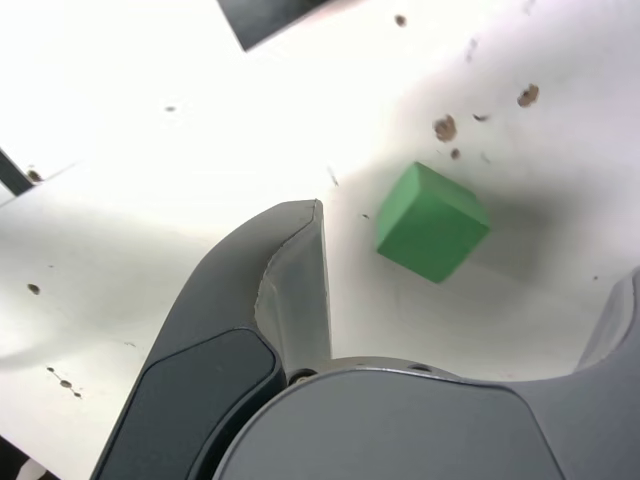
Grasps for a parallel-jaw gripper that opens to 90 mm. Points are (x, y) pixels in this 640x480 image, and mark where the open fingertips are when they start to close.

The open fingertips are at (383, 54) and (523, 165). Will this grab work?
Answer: No

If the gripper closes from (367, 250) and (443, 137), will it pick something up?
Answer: Yes

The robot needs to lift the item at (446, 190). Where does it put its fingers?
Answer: [[379, 262], [479, 149]]

